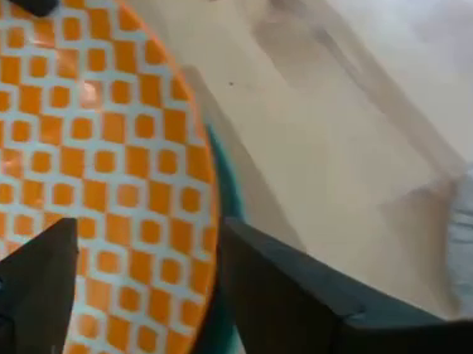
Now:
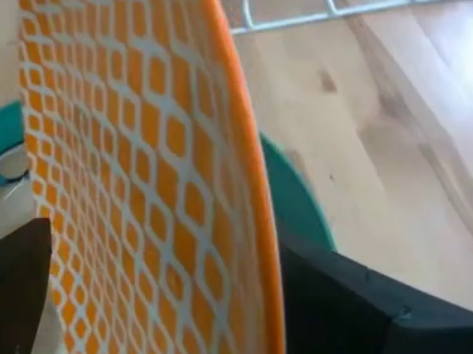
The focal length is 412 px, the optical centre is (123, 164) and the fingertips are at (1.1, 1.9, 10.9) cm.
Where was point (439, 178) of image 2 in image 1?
[336, 57]
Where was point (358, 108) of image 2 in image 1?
[248, 9]
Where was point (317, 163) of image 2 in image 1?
[214, 73]
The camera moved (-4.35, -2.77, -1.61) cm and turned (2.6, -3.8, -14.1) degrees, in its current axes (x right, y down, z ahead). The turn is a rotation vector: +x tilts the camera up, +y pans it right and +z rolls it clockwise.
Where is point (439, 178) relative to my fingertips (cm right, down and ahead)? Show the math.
Match in image 1: (336, 57)
Lens distortion: small
Corrected for the turn = (336, 57) rotated by (-2.6, 3.8, 14.1) degrees = (388, 133)
Shift in x = 388 - 439 = -51 px
Pixels from centre = 388 - 123 = 265 px
Depth = (focal length * move right - pixels from centre * move ahead) / shift = (412 * (-4.35) - 265 * (-1.61)) / (-51) = (-1792.2 - (-426.65)) / (-51) = -1365.55 / (-51) = 26.8 cm
Right of the camera ≈ 20.9 cm
Down from the camera ≈ 0.9 cm
From the fingertips = (right, down, depth) - fingertips = (20.9, 0.9, 26.8) - (1.1, 1.9, 10.9) = (19.8, -1.0, 15.9) cm
Between the fingers? no
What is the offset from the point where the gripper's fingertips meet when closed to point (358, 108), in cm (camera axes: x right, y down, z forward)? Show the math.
Match in image 1: (248, 9)
Lens distortion: small
Corrected for the turn = (248, 9) rotated by (-2.6, 3.8, 14.1) degrees = (309, 65)
Shift in x = 309 - 358 = -49 px
Pixels from centre = 309 - 123 = 186 px
Depth = (focal length * move right - pixels from centre * move ahead) / shift = (412 * (-4.35) - 186 * (-1.61)) / (-49) = (-1792.2 - (-299.46)) / (-49) = -1492.74 / (-49) = 30.5 cm
Right of the camera ≈ 17.7 cm
Down from the camera ≈ -4.1 cm
From the fingertips = (right, down, depth) - fingertips = (17.7, -4.1, 30.5) - (1.1, 1.9, 10.9) = (16.6, -6.0, 19.6) cm
Between the fingers? no
